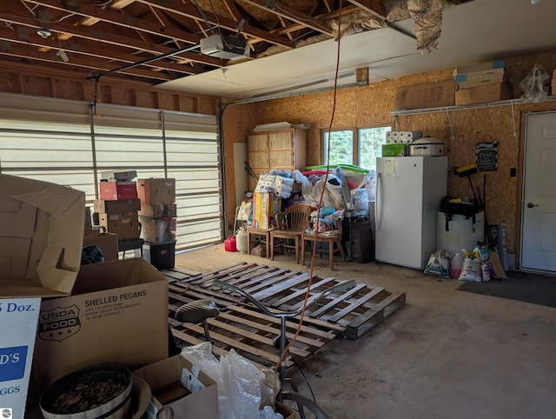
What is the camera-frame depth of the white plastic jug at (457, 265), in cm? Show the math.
Edge pixels: (458, 252), (456, 278)
Actual size across the view: about 35.3 cm
Size in pixels = sqrt((458 - 456)^2 + (278 - 252)^2) = 26 px
Focal length: about 380 px
Depth = focal length * actual size / size in pixels = 380 * 35.3 / 26 = 515.9 cm
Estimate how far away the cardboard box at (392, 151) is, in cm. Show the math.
Edge pixels: (381, 151), (406, 150)
Actual size across the view: about 36.8 cm
Size in pixels = sqrt((406 - 381)^2 + (151 - 150)^2) = 25 px
Depth = focal length * actual size / size in pixels = 380 * 36.8 / 25 = 559.4 cm
